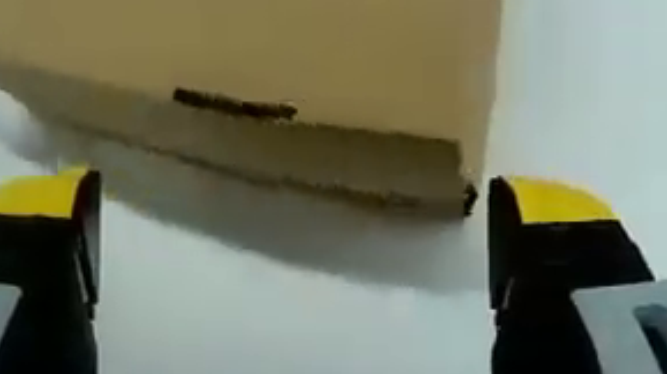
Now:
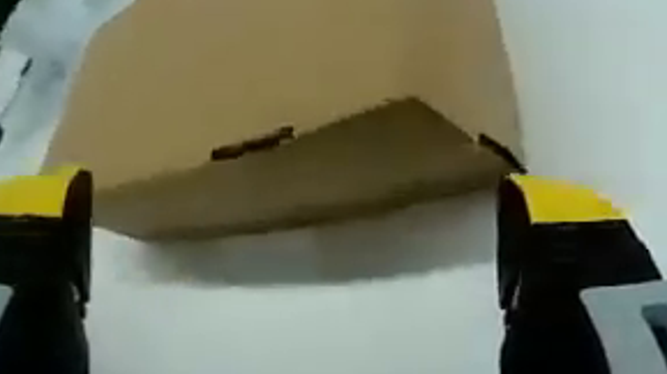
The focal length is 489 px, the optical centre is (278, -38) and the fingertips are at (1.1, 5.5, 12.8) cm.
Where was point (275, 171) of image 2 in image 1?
[233, 134]
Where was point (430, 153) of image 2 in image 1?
[409, 175]
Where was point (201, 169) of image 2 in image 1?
[157, 102]
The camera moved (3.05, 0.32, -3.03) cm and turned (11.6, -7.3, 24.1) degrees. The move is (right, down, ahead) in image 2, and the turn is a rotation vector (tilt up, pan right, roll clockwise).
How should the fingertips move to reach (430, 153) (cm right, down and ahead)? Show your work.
Same point in image 1: (409, 175)
Lens distortion: significant, but it mostly cancels in the depth
Corrected for the turn = (409, 175) rotated by (-11.6, 7.3, -24.1) degrees = (609, 217)
Shift in x = 609 - 430 = 179 px
Pixels from centre = 609 - 278 = 331 px
Depth = (focal length · move right - pixels from centre · move ahead) / shift = (489 · 3.05 - 331 · (-3.03)) / 179 = (1491.45 - (-1002.93)) / 179 = 2494.38 / 179 = 13.9 cm
Right of the camera ≈ 4.8 cm
Down from the camera ≈ 6.0 cm
Offset = (right, down, depth) - fingertips = (4.8, 6.0, 13.9) - (1.1, 5.5, 12.8) = (3.7, 0.5, 1.1) cm
If I closed now, would that point be between the fingertips? maybe
